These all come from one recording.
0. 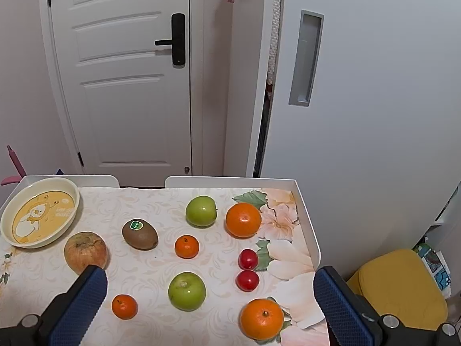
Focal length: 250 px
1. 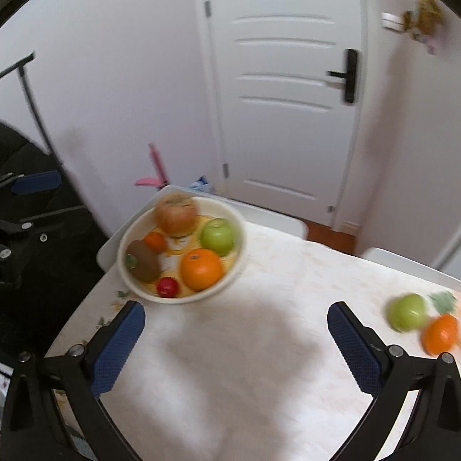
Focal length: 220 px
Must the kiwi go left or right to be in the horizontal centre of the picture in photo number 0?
Right.
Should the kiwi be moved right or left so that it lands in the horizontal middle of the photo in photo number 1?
Right.
